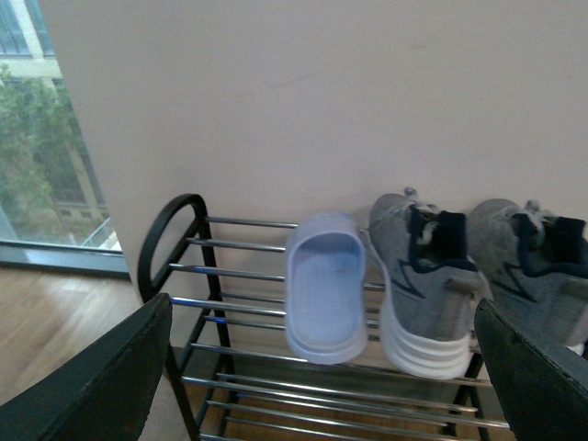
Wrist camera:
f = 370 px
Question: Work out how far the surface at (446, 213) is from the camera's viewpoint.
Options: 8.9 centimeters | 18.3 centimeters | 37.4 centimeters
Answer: 37.4 centimeters

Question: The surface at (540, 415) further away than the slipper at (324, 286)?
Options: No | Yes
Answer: No

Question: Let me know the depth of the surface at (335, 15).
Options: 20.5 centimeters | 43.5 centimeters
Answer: 43.5 centimeters

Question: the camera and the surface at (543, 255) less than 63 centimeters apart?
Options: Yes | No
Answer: Yes

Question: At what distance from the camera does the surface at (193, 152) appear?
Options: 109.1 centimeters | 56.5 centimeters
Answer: 56.5 centimeters

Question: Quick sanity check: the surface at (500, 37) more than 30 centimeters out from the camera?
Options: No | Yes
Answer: Yes

